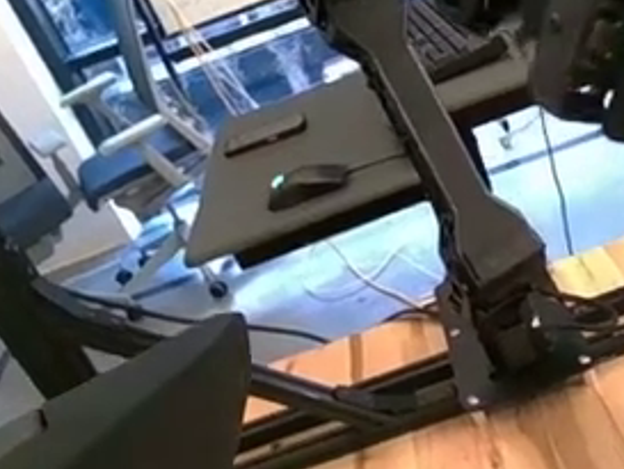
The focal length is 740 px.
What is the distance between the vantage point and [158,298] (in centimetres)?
305.1

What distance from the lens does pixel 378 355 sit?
0.806 m

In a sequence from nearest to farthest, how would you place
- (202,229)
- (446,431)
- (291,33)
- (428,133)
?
(428,133) < (446,431) < (202,229) < (291,33)

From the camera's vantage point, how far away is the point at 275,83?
3283 millimetres

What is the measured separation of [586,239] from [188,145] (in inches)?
58.92

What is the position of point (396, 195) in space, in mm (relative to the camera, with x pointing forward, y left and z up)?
(1010, -118, 53)

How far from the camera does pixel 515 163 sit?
2.918 m

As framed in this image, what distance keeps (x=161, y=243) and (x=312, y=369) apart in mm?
2559

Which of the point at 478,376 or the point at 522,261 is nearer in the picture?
the point at 522,261

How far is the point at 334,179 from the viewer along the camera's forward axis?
41.61 inches

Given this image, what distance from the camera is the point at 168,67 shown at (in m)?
3.242

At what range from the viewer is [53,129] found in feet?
10.967

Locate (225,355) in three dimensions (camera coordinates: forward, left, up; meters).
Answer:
(0.099, 0.010, -0.015)

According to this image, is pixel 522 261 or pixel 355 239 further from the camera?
pixel 355 239

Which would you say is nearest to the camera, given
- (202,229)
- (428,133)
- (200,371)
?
(200,371)

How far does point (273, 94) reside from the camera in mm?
3304

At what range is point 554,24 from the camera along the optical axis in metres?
0.220

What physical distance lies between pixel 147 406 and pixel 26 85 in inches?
136.86

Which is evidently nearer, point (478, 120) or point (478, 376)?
point (478, 376)

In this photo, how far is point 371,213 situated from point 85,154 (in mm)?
2467

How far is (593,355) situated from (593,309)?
2.25 inches

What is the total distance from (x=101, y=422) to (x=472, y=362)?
2.116 feet

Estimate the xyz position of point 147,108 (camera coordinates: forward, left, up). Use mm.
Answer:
(2899, 585, 466)
